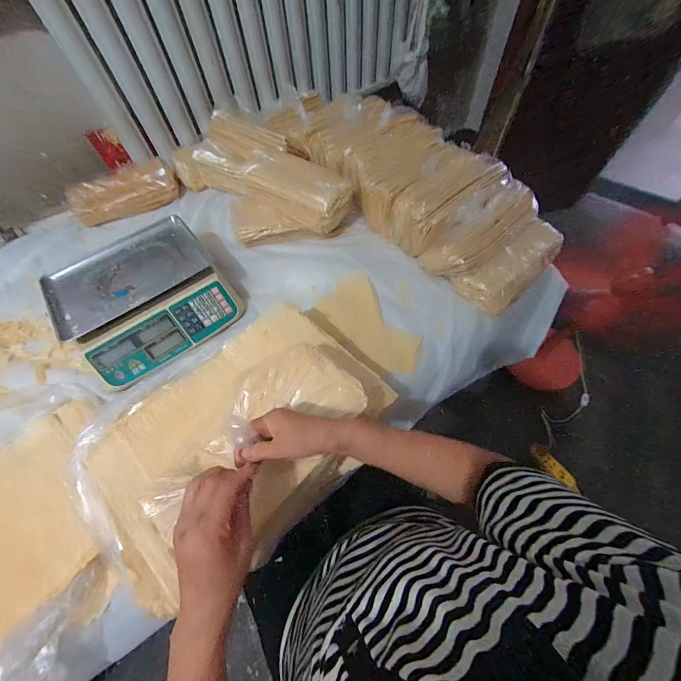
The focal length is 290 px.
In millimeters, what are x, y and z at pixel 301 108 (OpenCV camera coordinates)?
(-137, -815, 1027)

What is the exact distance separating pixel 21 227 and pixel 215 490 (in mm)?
1205

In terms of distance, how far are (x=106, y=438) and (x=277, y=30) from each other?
131.7 cm

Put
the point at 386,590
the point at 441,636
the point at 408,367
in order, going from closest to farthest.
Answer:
the point at 441,636 → the point at 386,590 → the point at 408,367

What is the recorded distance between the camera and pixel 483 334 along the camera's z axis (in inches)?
28.02

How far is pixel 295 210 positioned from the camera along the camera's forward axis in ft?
2.567

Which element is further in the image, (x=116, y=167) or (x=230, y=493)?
(x=116, y=167)

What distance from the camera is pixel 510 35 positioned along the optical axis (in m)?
1.656

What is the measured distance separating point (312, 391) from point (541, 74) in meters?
1.444

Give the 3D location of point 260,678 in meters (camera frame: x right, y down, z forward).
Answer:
(-0.137, 0.581, 0.502)

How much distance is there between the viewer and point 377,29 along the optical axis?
3.889 feet

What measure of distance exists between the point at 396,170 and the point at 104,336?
79.7cm

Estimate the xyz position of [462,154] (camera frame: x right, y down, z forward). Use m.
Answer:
(0.333, -0.509, 0.799)

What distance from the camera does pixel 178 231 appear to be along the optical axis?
72.2 centimetres

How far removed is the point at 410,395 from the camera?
0.636 m

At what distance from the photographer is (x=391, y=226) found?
2.591 ft

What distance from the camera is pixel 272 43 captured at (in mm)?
999

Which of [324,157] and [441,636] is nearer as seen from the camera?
[441,636]

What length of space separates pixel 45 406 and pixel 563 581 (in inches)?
33.05

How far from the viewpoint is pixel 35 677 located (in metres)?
0.385

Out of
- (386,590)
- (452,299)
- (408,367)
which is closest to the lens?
(386,590)

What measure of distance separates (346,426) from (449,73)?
213.3 cm

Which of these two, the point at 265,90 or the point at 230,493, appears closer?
the point at 230,493
